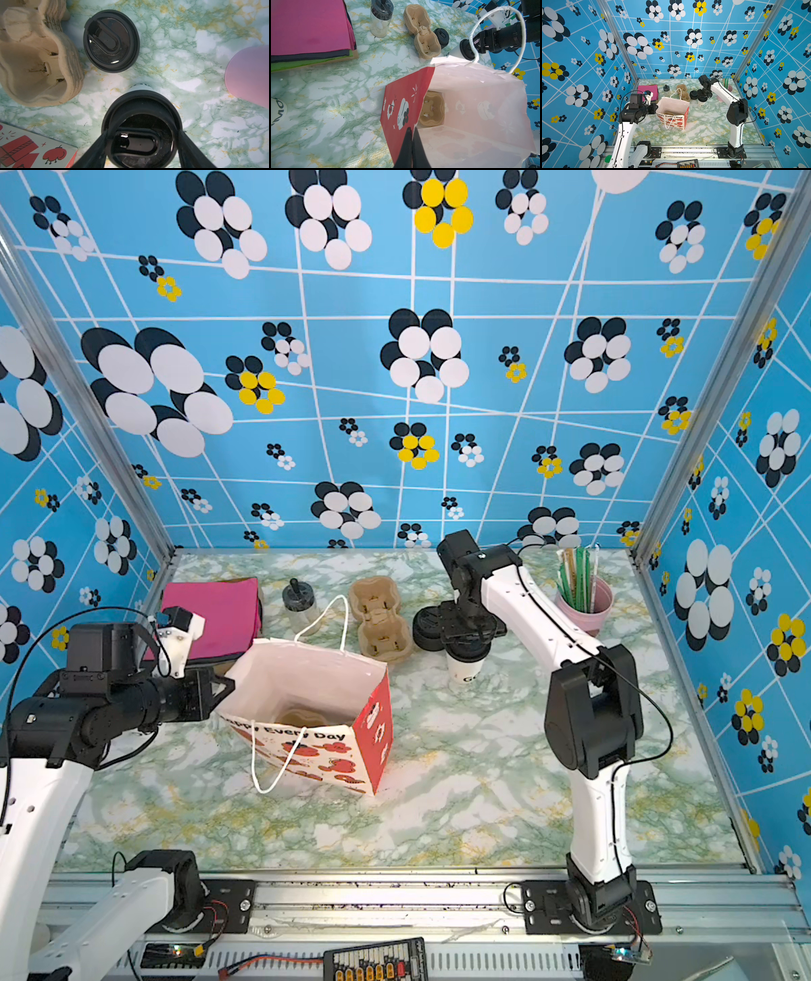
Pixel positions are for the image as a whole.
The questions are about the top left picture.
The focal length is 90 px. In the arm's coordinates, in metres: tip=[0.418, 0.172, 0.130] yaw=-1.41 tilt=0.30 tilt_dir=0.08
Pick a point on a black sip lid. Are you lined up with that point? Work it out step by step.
Black sip lid: pixel (142, 116)
Going straight down, the gripper lands at: (140, 134)
Error right in the picture ≈ 0.002 m
Error up in the picture ≈ 0.022 m
Picture right, in the arm's axes = (cos(yaw), sin(yaw)) = (cos(-1.41), sin(-1.41)) = (0.160, -0.987)
Picture up, in the arm's axes = (-sin(yaw), cos(yaw)) = (0.987, 0.160)
Move = error right × picture right + error up × picture up = 0.002 × (0.160, -0.987) + 0.022 × (0.987, 0.160) = (0.022, 0.002) m
Goal = tip + move = (0.418, 0.172) + (0.022, 0.002) = (0.440, 0.174) m
Length of the move = √(0.022² + 0.002²) = 0.022 m
Lined up (within 0.02 m)? 0.022 ≥ 0.02, so no
